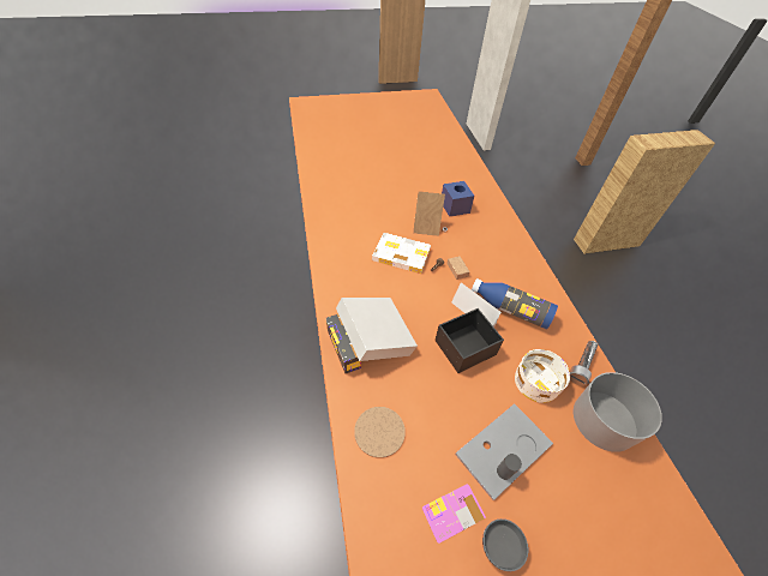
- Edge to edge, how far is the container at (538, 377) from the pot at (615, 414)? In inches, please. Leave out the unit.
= 1
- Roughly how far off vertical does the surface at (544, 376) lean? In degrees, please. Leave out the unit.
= 90
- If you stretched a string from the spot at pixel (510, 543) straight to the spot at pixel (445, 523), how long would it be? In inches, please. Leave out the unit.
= 4
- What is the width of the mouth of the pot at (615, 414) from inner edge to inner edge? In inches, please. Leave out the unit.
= 4
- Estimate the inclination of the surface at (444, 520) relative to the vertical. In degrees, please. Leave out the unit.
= 90
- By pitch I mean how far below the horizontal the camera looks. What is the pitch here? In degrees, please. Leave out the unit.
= 50
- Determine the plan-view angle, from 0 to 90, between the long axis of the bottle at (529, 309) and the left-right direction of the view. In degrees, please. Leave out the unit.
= 29
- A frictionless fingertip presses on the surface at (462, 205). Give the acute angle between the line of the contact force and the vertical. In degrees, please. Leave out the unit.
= 90
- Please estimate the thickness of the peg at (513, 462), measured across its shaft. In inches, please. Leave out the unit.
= 1
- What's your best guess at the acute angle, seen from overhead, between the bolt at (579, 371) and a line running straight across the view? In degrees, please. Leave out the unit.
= 55
